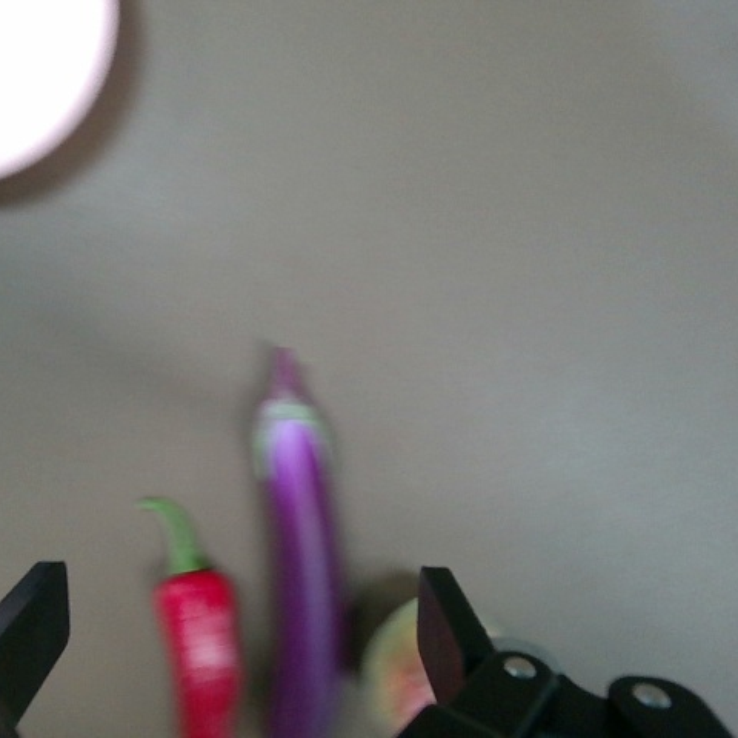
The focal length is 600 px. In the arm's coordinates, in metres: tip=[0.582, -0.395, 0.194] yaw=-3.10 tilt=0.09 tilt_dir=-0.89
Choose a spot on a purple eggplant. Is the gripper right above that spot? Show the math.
Purple eggplant: at (292, 454)
Spot straight below the gripper: (279, 484)
Gap right in the picture ≈ 0.008 m
Gap up in the picture ≈ 0.017 m
Picture right, in the arm's axes = (cos(yaw), sin(yaw)) = (cos(-3.10), sin(-3.10)) = (-0.999, -0.042)
Picture up, in the arm's axes = (-sin(yaw), cos(yaw)) = (0.042, -0.999)
Move = gap right × picture right + gap up × picture up = 0.008 × (-0.999, -0.042) + 0.017 × (0.042, -0.999) = (-0.007, -0.017) m
Goal = tip + move = (0.582, -0.395) + (-0.007, -0.017) = (0.575, -0.412) m
Distance to move = √((-0.007)² + (-0.017)²) = 0.018 m
Lined up (within 0.02 m)? 0.018 < 0.02, so yes
